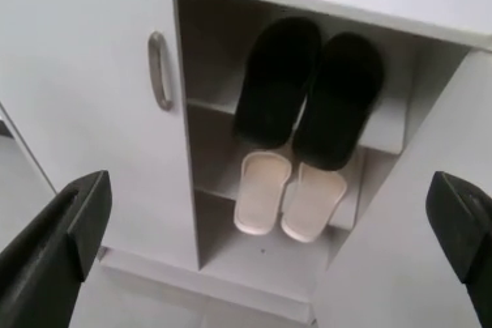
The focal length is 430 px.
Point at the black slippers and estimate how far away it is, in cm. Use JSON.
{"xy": [304, 84], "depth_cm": 62.4}
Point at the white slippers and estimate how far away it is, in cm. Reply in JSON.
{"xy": [261, 195], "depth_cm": 80.7}
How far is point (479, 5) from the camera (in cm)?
37.1
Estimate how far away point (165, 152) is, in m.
0.602
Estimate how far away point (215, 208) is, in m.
1.057
